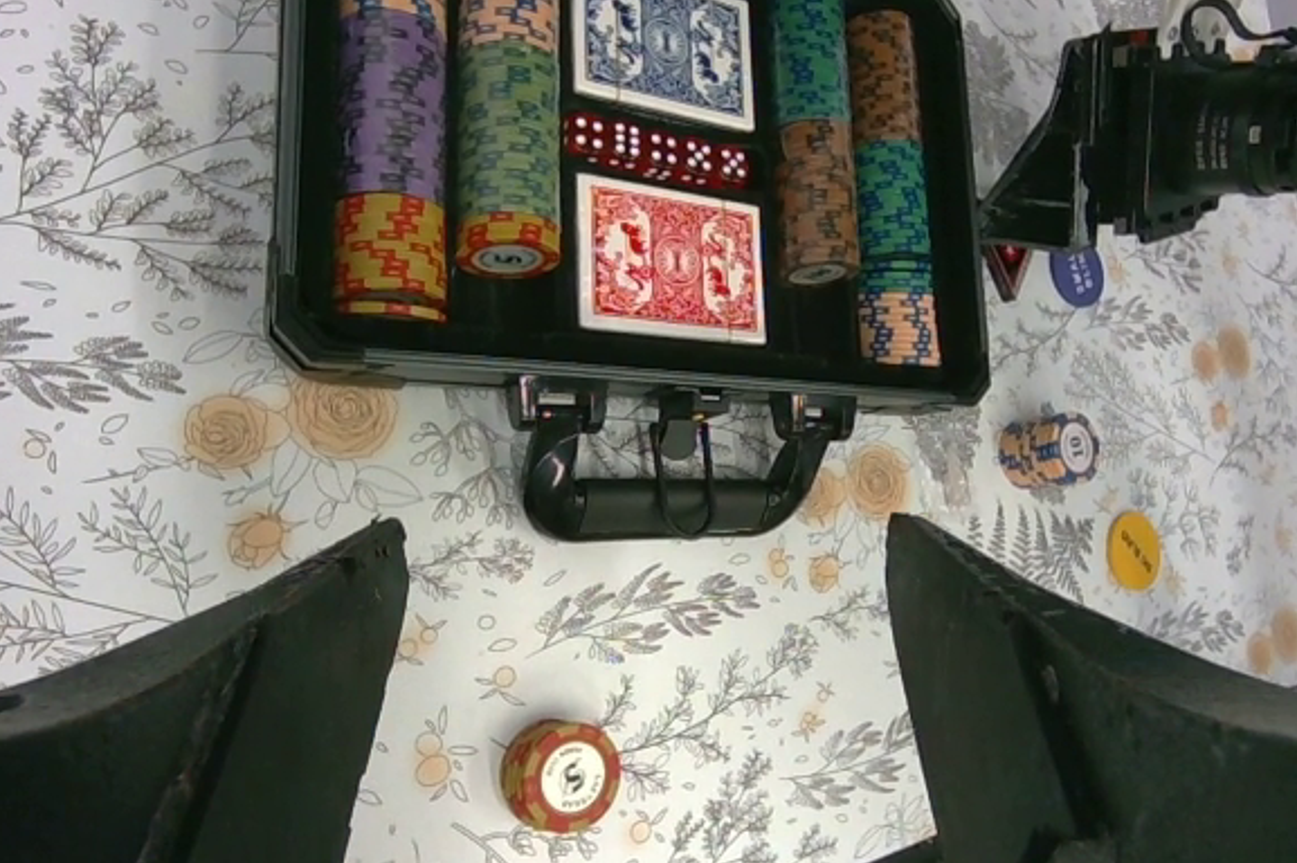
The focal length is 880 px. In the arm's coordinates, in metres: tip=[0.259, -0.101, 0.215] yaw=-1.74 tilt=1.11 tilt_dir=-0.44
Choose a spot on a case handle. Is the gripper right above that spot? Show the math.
Case handle: at (574, 511)
Spot straight below the gripper: (390, 565)
Offset right in the image ≈ 0.065 m
Offset up in the image ≈ 0.021 m
Image right, in the arm's axes = (cos(yaw), sin(yaw)) = (cos(-1.74), sin(-1.74)) = (-0.168, -0.986)
Image up, in the arm's axes = (-sin(yaw), cos(yaw)) = (0.986, -0.168)
Move = offset right × image right + offset up × image up = 0.065 × (-0.168, -0.986) + 0.021 × (0.986, -0.168) = (0.010, -0.068) m
Goal = tip + move = (0.259, -0.101) + (0.010, -0.068) = (0.269, -0.169) m
Distance to move = √(0.010² + (-0.068)²) = 0.069 m
Lined up (within 0.02 m)? 0.069 ≥ 0.02, so no
